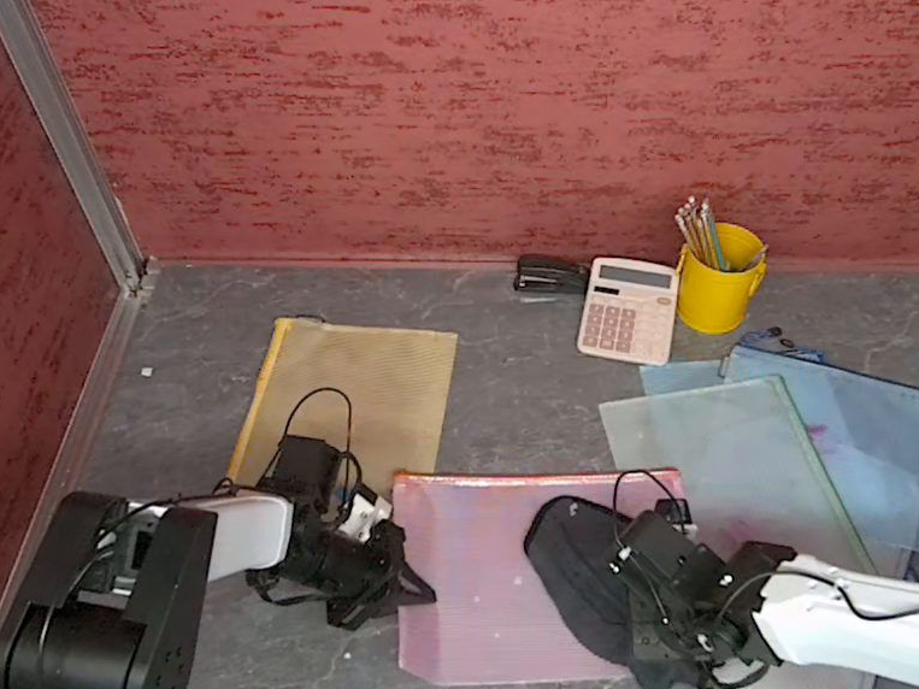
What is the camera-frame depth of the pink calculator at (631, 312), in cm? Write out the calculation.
Edge pixels: (583, 307), (679, 317)
True size ≈ 12.6 cm
Apparent size = √((679 − 583)² + (317 − 307)²) = 97 px
Focal length ≈ 870 px
Depth = focal length × true size ÷ apparent size = 870 × 12.6 ÷ 97 = 113.0 cm
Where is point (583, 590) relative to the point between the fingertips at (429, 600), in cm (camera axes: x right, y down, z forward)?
16.2, -1.2, -0.6
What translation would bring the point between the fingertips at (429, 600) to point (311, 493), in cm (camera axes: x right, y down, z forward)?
-9.8, -13.3, -11.8
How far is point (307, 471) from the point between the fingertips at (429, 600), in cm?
21.2
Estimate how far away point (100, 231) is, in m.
1.181
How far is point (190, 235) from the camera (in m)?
1.225
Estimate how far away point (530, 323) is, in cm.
117.2
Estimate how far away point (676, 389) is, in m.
1.101
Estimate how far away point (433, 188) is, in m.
1.157
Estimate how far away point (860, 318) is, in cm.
118.1
